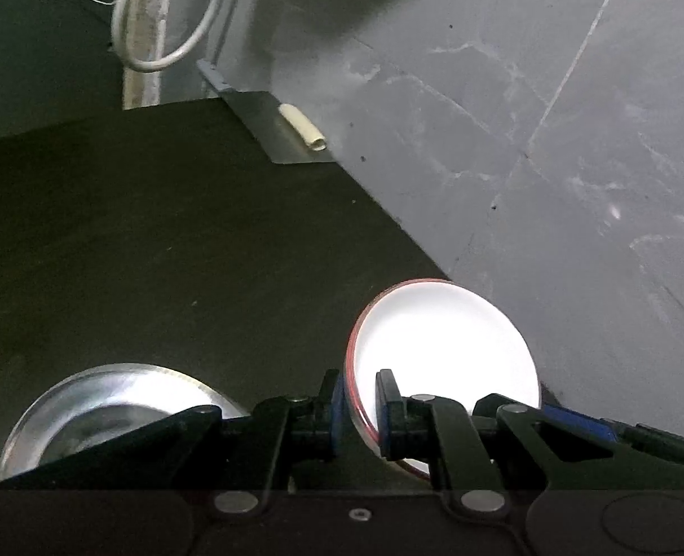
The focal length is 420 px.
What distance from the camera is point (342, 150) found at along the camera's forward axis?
1.557 feet

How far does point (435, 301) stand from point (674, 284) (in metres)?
0.20

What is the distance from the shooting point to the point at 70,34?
744mm

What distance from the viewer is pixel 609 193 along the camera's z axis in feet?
0.83

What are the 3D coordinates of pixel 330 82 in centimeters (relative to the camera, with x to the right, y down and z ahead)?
(-1.5, -22.8, 45.6)

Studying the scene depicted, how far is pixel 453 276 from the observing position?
40.0 centimetres

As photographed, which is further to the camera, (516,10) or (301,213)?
(301,213)

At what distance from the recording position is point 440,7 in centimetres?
31.0

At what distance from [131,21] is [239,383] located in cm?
67.8

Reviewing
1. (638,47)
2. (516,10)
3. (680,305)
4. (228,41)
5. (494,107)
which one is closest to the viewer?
(638,47)

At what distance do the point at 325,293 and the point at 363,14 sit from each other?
11.54 inches

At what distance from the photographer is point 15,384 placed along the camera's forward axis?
0.21 metres

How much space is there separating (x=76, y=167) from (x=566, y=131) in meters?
0.45

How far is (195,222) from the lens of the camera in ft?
1.17

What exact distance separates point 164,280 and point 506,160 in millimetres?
288

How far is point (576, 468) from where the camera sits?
64 mm

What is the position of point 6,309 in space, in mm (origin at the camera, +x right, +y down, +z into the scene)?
(-253, 23, 242)

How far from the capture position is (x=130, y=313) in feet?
0.91

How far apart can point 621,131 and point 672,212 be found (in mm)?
66

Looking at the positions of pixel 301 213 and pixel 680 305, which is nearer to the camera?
pixel 680 305

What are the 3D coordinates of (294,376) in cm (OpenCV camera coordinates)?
(-3.3, 6.8, 28.5)

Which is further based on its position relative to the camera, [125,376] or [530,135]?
[530,135]

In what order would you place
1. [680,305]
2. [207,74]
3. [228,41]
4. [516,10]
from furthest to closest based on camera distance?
1. [228,41]
2. [207,74]
3. [516,10]
4. [680,305]
